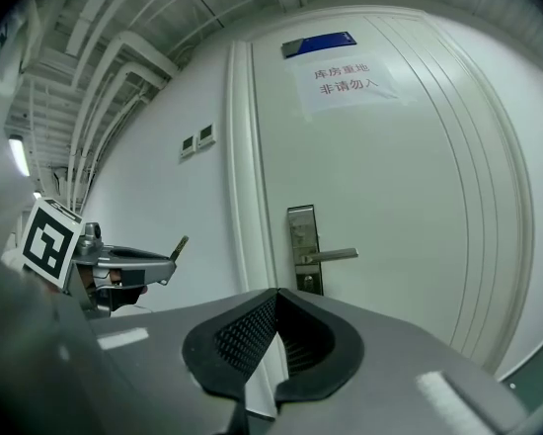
the surface at [347, 202] depth (from camera):
336 millimetres
the surface at [364, 283] → the surface at [146, 230] length:
1000 millimetres
viewer distance to the surface at [364, 283]:
314 millimetres
